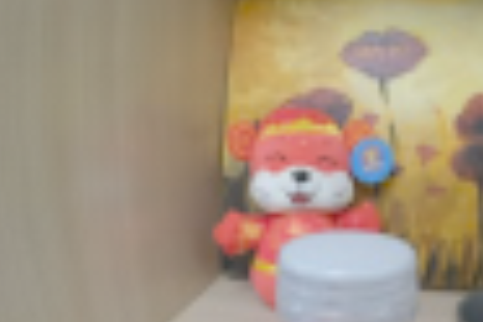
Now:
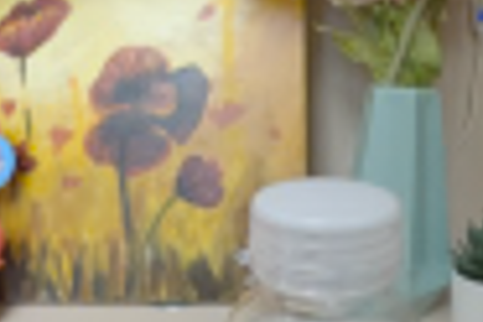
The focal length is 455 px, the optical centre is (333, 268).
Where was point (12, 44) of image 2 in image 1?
[369, 66]
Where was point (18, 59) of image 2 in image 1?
[377, 80]
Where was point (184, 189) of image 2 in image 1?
out of view
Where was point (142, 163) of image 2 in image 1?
out of view
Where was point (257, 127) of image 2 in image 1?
out of view
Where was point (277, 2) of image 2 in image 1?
out of view
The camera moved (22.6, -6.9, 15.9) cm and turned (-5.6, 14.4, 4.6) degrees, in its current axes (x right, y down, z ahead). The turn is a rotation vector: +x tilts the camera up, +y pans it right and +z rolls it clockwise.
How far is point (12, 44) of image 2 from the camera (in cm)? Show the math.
Same point in image 1: (369, 66)
Lens distortion: too large to triangulate
Estimated depth ≈ 33.5 cm
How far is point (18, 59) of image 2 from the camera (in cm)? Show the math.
Same point in image 1: (377, 80)
Lens distortion: too large to triangulate
Estimated depth ≈ 34.0 cm
